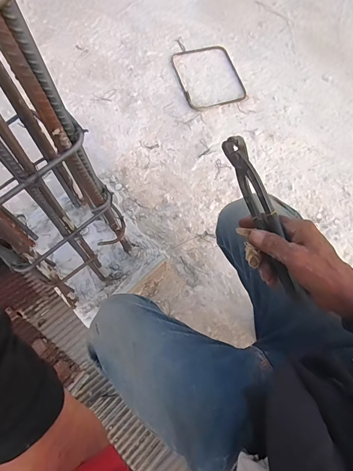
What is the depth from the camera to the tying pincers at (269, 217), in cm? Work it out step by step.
Edges: (237, 135), (292, 298)
Actual size across the line of sight ≈ 21.8 cm
Apparent size = √((292 - 237)² + (298 - 135)²) = 172 px
Focal length ≈ 330 px
Distance from the camera = focal length · actual size / apparent size = 330 · 21.8 / 172 = 41.8 cm
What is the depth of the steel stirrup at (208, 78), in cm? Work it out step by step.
Edges: (197, 48), (220, 106)
Actual size across the line of sight ≈ 18.7 cm
Apparent size = √((220 - 197)² + (106 - 48)²) = 62 px
Distance from the camera = focal length · actual size / apparent size = 330 · 18.7 / 62 = 99.5 cm
